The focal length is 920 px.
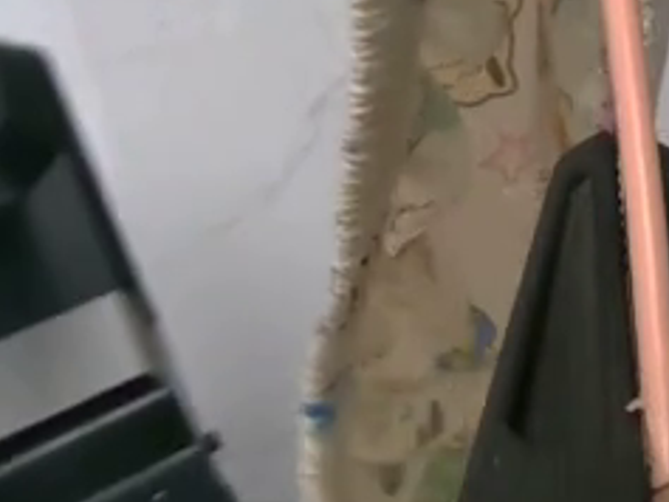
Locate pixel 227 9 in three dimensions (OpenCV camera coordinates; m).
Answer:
(-0.182, -0.431, 1.675)

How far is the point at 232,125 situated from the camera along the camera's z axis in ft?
4.92

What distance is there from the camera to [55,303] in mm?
465

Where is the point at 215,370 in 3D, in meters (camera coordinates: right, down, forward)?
(-0.140, 0.151, 1.229)

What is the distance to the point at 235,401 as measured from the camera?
1.20 meters

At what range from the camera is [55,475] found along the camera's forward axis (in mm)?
429

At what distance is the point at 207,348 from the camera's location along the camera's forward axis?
49.23 inches

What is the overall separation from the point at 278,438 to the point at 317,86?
63.1 centimetres

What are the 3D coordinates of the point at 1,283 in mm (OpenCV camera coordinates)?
(-153, 14, 478)

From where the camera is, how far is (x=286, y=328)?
1265mm

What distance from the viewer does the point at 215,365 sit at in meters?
1.24

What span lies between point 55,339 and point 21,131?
0.13 metres

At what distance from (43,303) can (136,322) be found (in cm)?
4.6

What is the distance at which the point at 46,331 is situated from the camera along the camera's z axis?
0.46m

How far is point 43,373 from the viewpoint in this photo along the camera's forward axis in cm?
44.1

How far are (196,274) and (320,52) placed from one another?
1.613 feet
